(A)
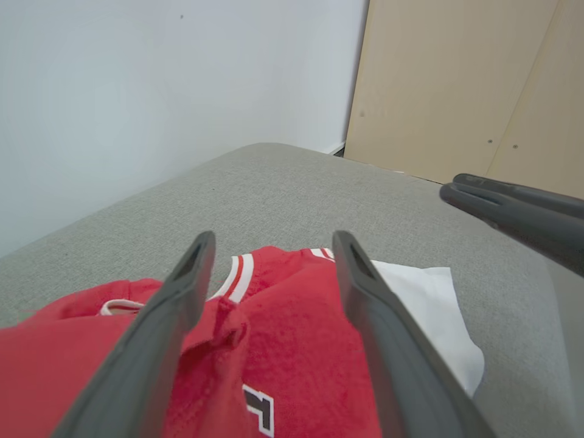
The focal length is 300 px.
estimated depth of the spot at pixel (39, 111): 14.1 in
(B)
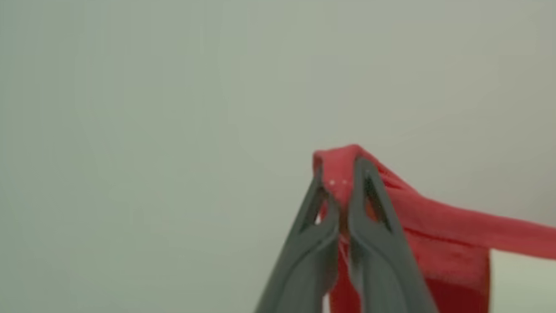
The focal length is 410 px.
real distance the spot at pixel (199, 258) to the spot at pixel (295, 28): 6.5 in
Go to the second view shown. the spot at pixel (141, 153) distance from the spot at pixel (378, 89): 6.4 in
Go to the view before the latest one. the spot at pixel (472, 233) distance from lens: 14.1 in
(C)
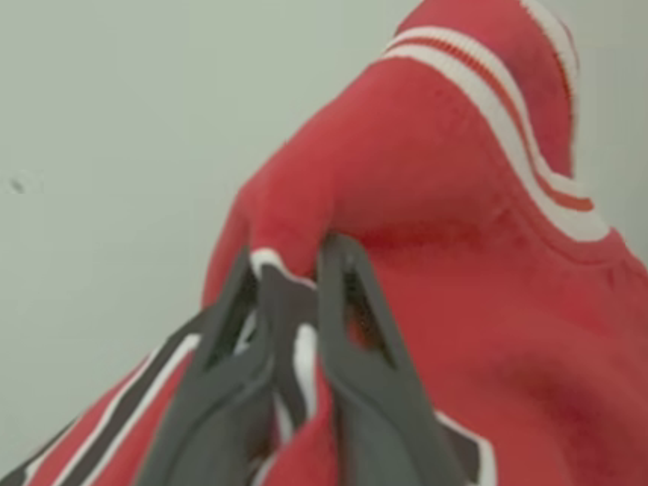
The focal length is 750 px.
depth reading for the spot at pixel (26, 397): 16.0 in
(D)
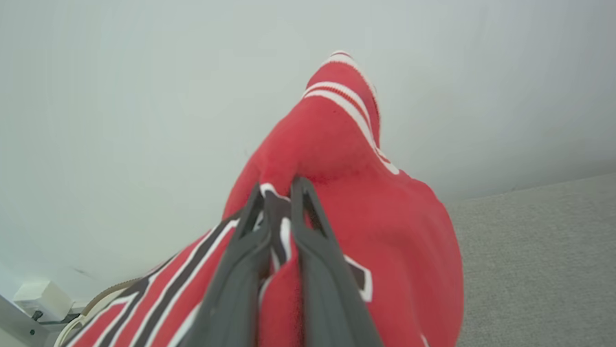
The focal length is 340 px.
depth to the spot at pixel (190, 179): 17.4 in
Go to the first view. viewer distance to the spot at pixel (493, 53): 34.2 in
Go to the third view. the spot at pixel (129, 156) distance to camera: 16.2 in
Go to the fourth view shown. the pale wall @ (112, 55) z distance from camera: 13.9 in
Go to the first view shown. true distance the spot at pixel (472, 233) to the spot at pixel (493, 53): 31.6 in
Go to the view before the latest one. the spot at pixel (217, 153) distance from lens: 17.3 in
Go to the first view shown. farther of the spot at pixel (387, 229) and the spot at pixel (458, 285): The spot at pixel (387, 229)
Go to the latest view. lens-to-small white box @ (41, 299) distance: 22.1 in
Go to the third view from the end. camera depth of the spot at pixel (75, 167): 10.2 in
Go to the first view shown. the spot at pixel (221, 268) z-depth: 9.9 in
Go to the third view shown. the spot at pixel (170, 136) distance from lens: 16.6 in
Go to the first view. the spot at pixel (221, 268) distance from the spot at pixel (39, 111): 13.8 in
